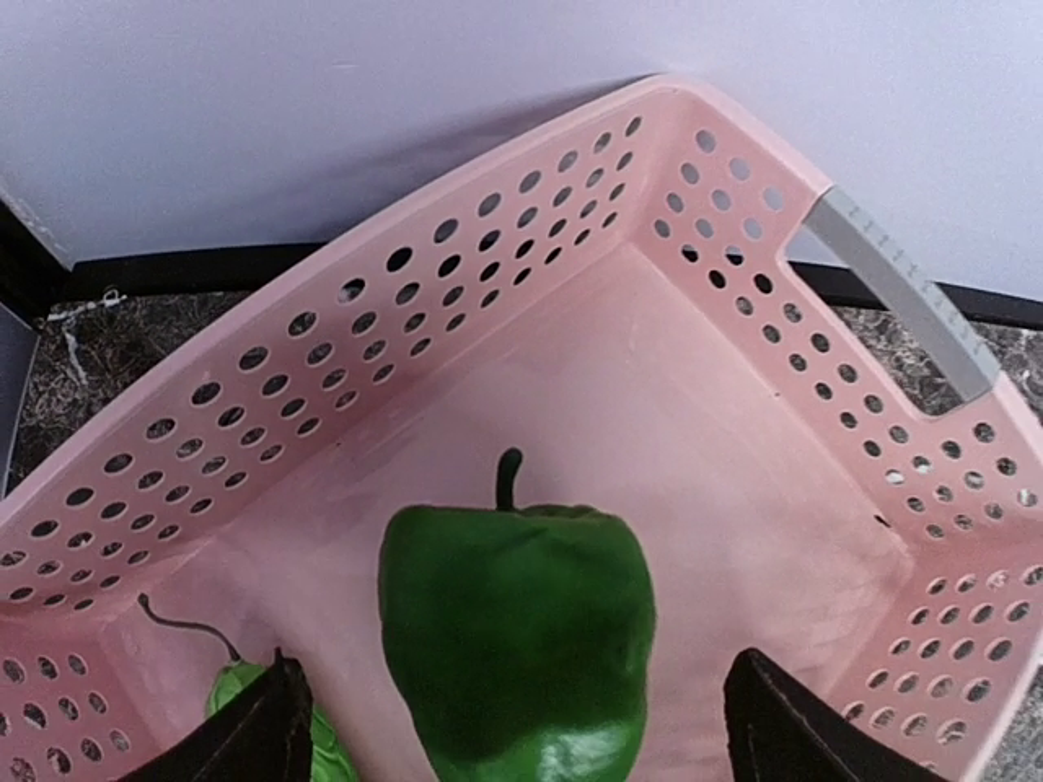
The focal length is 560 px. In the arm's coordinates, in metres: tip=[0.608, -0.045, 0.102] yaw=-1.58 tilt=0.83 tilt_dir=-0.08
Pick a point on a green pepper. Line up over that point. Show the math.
Green pepper: at (519, 611)
Spot straight below the gripper: (516, 682)
Gap right in the image ≈ 0.001 m
Gap up in the image ≈ 0.015 m
Image right, in the arm's axes = (cos(yaw), sin(yaw)) = (cos(-1.58), sin(-1.58)) = (-0.009, -1.000)
Image up, in the arm's axes = (-sin(yaw), cos(yaw)) = (1.000, -0.009)
Move = gap right * image right + gap up * image up = 0.001 * (-0.009, -1.000) + 0.015 * (1.000, -0.009) = (0.015, -0.001) m
New position = tip + move = (0.608, -0.045) + (0.015, -0.001) = (0.623, -0.046) m
Distance to move = sqrt(0.015^2 + (-0.001)^2) = 0.015 m
Lined up already (within 0.02 m)? 0.015 < 0.02, so yes
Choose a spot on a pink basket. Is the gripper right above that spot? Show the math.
Pink basket: at (589, 302)
Spot straight below the gripper: (516, 682)
Gap right in the image ≈ 0.035 m
Gap up in the image ≈ 0.131 m
Image right, in the arm's axes = (cos(yaw), sin(yaw)) = (cos(-1.58), sin(-1.58)) = (-0.009, -1.000)
Image up, in the arm's axes = (-sin(yaw), cos(yaw)) = (1.000, -0.009)
Move = gap right * image right + gap up * image up = 0.035 * (-0.009, -1.000) + 0.131 * (1.000, -0.009) = (0.131, -0.036) m
New position = tip + move = (0.608, -0.045) + (0.131, -0.036) = (0.739, -0.081) m
Distance to move = sqrt(0.131^2 + (-0.036)^2) = 0.136 m
Lined up (within 0.02 m)? 0.136 >= 0.02, so no
